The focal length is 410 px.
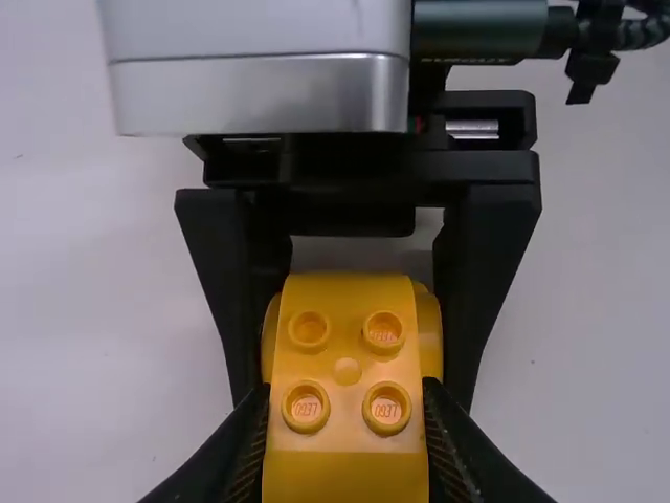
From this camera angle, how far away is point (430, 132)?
0.360 ft

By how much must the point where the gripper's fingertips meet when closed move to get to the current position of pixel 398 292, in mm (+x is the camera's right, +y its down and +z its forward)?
(13, -25, 4)

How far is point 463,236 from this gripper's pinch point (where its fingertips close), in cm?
5.1

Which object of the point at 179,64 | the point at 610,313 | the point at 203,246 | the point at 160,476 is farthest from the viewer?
the point at 610,313

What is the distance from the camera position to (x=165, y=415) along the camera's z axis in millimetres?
147

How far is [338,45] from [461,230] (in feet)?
0.21

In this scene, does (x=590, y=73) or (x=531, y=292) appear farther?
(x=531, y=292)

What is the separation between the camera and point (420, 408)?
85 millimetres

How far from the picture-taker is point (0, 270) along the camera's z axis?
0.19 meters

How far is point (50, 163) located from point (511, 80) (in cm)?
28.1

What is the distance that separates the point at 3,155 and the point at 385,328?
0.898ft

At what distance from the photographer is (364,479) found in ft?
0.26

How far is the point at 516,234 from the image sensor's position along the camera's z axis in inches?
4.12

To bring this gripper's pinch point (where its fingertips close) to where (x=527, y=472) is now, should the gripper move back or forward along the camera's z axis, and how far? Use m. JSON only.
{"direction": "forward", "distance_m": 0.033}

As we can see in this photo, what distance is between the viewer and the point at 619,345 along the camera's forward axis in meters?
0.15

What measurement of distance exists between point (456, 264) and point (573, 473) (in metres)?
0.08

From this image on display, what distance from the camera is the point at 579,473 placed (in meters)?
0.13

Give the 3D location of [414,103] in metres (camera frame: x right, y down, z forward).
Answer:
(0.019, -0.042, 0.112)

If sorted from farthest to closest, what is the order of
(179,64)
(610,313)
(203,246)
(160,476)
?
1. (610,313)
2. (160,476)
3. (203,246)
4. (179,64)

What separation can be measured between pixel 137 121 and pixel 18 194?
0.699ft

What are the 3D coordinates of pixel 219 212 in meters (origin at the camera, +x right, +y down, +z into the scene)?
(-0.034, -0.012, 0.110)

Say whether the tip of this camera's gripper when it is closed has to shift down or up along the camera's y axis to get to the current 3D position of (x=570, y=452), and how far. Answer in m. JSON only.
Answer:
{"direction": "down", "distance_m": 0.029}

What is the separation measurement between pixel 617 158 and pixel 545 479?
0.532 feet

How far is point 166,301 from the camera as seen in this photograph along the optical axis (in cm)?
17.5

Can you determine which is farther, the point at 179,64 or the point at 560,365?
the point at 560,365

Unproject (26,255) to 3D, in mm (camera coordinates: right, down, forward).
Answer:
(-154, 0, 196)
